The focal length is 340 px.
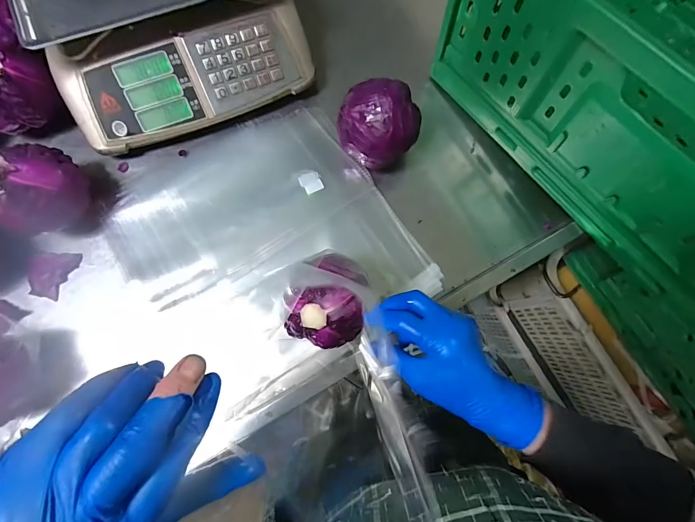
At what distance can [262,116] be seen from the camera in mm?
538

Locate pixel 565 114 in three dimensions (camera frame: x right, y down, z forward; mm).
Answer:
(258, -173, 406)

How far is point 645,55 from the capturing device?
0.304 m

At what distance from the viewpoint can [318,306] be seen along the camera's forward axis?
14.56 inches

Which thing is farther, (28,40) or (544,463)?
(28,40)

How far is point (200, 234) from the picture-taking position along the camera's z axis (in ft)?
1.581

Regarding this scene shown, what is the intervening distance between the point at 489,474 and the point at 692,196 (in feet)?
1.116

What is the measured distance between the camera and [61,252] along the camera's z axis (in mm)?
482

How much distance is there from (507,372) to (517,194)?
0.874 m

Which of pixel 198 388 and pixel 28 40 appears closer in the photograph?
pixel 198 388

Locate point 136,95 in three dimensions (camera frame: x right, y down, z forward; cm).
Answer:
(-29.0, -22.7, 47.3)

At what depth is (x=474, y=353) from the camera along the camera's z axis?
29.9cm

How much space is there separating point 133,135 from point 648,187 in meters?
0.648

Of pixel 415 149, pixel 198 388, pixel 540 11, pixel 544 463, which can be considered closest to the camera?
pixel 198 388

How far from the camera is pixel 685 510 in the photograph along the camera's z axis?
247mm

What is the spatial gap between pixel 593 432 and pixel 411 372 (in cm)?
16.4

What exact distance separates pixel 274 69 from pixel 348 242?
27.2 cm

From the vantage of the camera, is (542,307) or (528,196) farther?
(542,307)

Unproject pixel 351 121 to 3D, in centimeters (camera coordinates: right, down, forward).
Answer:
(0.5, -18.2, 44.7)

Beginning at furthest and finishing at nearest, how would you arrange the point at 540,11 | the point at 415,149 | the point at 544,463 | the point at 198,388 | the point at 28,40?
the point at 415,149, the point at 28,40, the point at 540,11, the point at 544,463, the point at 198,388

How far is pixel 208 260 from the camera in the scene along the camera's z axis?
0.483 meters

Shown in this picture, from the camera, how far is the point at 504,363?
1.205 m

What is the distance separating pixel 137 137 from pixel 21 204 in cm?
16.0
